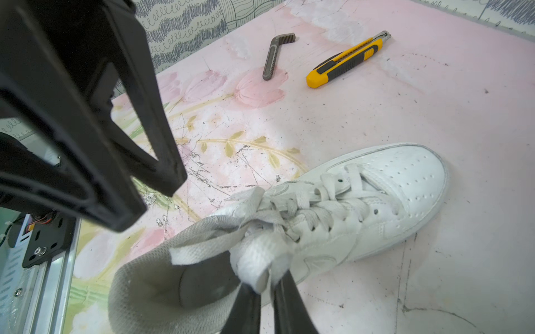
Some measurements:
side shift to align with the yellow box cutter at (342, 61): right by 4.8 in
remaining TCP advance to the yellow box cutter at (342, 61): 10.9 in
Cam-frame fingertip up/down to face the yellow box cutter at (342, 61): up
